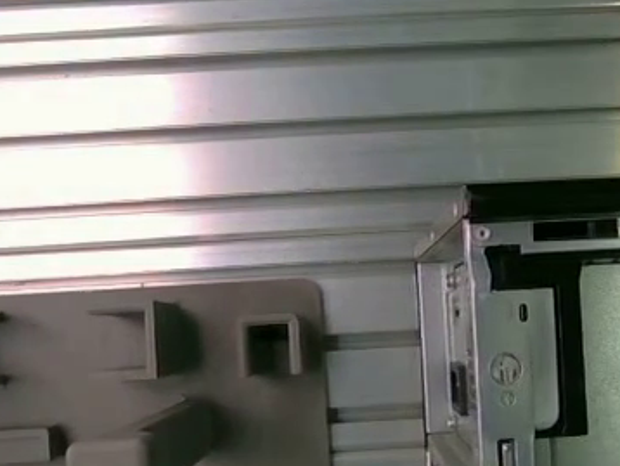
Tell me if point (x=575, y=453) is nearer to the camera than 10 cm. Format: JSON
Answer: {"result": false}
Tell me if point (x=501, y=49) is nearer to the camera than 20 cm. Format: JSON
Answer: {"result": false}
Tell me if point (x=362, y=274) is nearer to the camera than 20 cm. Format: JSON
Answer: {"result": false}
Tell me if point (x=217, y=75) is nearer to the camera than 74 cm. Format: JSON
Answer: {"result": true}
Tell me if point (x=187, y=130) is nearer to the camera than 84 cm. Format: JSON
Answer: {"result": true}
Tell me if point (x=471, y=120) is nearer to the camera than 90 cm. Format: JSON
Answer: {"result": true}
